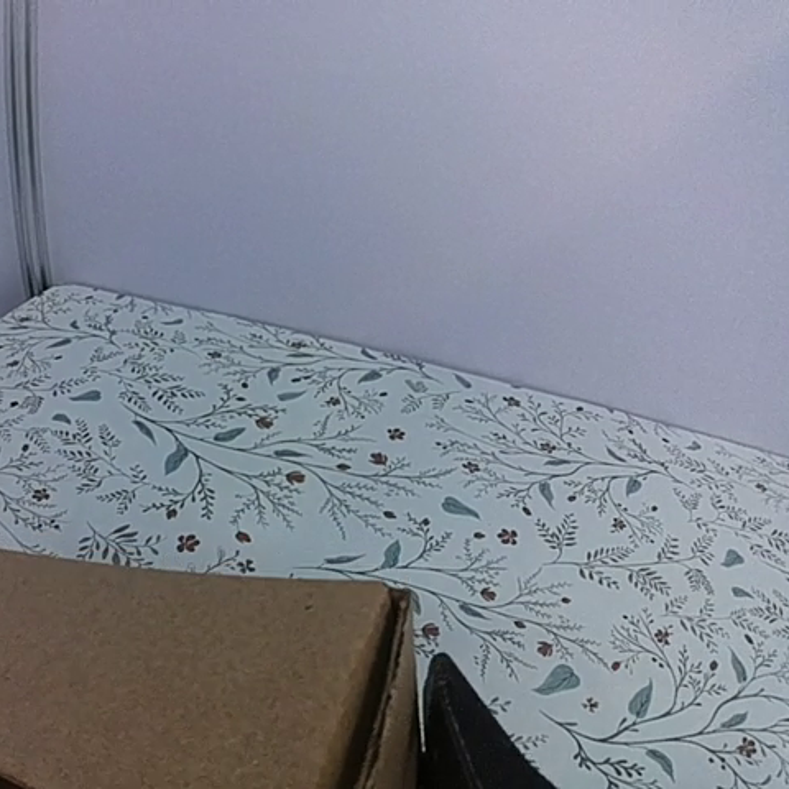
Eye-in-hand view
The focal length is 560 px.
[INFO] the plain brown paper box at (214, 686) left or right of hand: Left.
